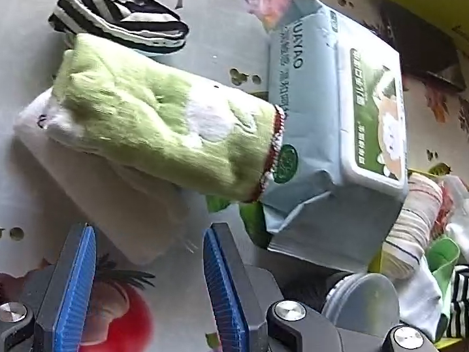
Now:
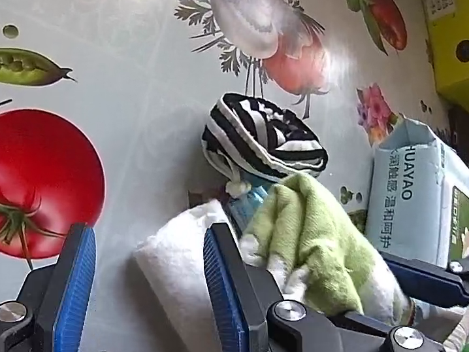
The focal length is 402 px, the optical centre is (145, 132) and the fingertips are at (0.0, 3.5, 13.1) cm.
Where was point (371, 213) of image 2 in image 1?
[270, 92]
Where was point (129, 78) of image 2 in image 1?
out of view
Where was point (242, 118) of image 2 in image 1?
out of view
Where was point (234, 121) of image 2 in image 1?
[75, 3]
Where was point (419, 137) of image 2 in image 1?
[307, 9]
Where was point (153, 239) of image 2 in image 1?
[21, 116]
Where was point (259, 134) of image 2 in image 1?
[100, 10]
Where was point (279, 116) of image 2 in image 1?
out of view
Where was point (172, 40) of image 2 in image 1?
out of view
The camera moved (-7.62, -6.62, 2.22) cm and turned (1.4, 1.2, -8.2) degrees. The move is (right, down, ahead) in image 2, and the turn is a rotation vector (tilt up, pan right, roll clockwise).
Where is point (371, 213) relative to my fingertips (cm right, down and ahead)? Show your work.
In image 1: (270, 92)
Lens distortion: too large to triangulate
Estimated depth ≈ 24.8 cm
Right of the camera ≈ 15.9 cm
Down from the camera ≈ 5.7 cm
From the fingertips = (right, down, depth) − fingertips = (15.9, 5.7, 24.8) − (0.0, 3.5, 13.1) = (15.9, 2.2, 11.7) cm
Is that point where the fingertips would close? no
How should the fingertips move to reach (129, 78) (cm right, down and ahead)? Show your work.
In image 1: out of view, so can't triangulate
Estimated depth ≈ 20.6 cm
Right of the camera = (x − centre x) × depth / focal length = (129 − 145) × 20.6 / 402 = -0.8 cm
Down from the camera = (y − centre y) × depth / focal length = (78 − 132) × 20.6 / 402 = -2.8 cm
From the fingertips = (right, down, depth) − fingertips = (-0.8, -2.8, 20.6) − (0.0, 3.5, 13.1) = (-0.8, -6.3, 7.5) cm
Is that point where the fingertips would close? no
